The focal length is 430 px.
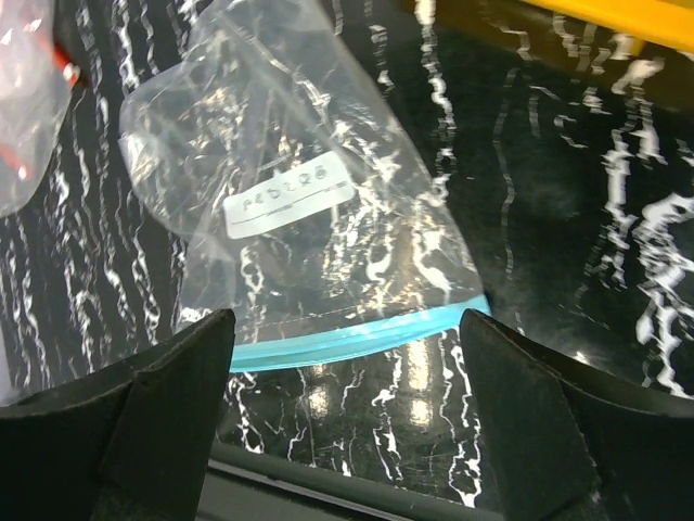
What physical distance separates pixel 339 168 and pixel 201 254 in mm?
177

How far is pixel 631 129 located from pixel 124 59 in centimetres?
46.3

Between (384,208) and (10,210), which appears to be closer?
(384,208)

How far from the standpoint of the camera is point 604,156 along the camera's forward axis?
24.3 cm

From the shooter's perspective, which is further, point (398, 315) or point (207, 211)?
point (207, 211)

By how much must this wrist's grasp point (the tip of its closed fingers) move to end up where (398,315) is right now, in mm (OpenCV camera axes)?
(37, 18, 172)

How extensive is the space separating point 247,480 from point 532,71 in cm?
43.6

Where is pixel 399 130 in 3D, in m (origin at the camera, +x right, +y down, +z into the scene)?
(0.034, -0.095, 0.301)

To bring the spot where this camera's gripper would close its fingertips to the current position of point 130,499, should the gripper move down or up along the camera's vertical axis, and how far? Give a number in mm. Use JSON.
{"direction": "down", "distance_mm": 26}

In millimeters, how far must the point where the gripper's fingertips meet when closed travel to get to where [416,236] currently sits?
169

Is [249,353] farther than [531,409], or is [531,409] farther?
[249,353]

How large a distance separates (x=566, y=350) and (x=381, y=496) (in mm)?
198

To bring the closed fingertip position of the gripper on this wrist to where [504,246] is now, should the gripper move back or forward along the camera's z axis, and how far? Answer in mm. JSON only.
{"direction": "forward", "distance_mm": 128}

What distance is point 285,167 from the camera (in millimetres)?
354

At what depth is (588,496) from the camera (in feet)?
0.237

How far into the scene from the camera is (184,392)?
0.347 feet

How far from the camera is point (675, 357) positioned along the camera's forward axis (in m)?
0.239

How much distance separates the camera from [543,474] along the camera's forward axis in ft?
0.288

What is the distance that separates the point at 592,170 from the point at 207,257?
331 mm

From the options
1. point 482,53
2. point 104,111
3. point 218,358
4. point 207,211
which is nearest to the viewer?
point 218,358

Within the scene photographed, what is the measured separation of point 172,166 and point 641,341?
0.414 meters

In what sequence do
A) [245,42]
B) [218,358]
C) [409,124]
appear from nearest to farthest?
[218,358]
[409,124]
[245,42]

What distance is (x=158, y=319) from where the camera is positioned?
18.28 inches

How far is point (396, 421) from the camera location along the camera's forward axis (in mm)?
335

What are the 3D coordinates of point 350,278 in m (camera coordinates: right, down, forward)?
(0.000, 0.010, 0.338)

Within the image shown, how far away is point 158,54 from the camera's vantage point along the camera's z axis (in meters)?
0.411

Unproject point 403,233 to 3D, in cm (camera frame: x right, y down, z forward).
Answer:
(3.8, -2.3, 31.0)
